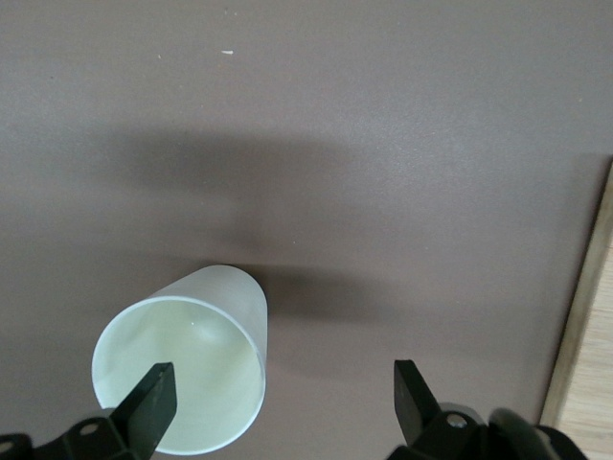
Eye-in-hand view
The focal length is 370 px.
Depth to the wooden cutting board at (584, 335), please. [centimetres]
21.8 cm

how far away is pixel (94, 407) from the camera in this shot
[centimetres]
25.4 cm

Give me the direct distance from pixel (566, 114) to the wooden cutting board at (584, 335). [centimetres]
13.0 cm

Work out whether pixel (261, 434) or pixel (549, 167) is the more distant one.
pixel (261, 434)

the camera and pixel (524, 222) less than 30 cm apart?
yes

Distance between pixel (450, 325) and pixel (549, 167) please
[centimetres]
11.1 cm

